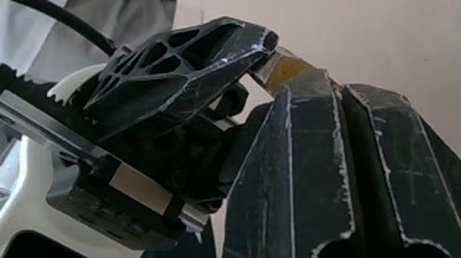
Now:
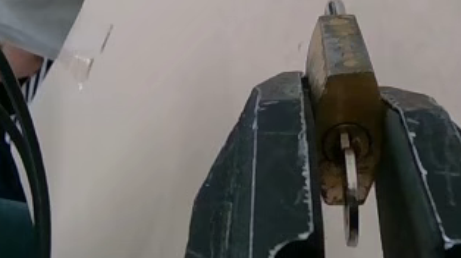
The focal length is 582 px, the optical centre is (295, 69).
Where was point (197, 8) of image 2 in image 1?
out of view
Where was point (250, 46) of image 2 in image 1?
out of view
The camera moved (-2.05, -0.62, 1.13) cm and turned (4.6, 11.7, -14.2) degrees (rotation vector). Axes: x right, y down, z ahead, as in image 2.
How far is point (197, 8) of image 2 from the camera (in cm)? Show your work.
In image 1: out of view, so can't triangulate
Depth: about 38.1 cm
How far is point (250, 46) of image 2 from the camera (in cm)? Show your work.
In image 1: out of view, so can't triangulate
Depth: about 31.4 cm
